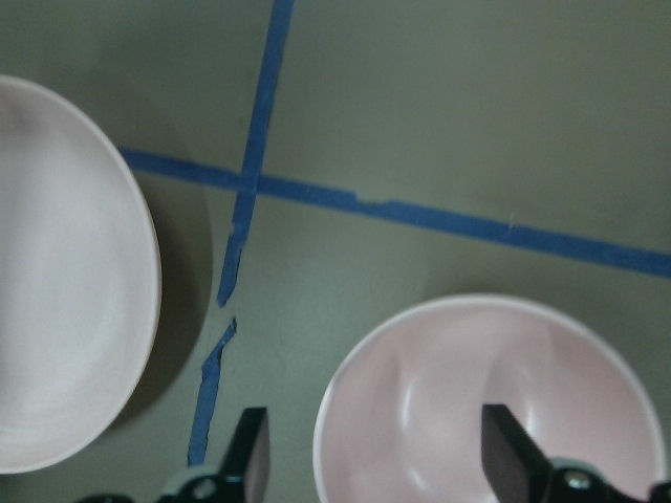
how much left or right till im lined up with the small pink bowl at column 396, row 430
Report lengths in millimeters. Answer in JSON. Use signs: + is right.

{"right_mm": 15}

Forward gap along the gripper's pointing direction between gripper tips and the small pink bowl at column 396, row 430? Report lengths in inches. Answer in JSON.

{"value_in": 2.4}

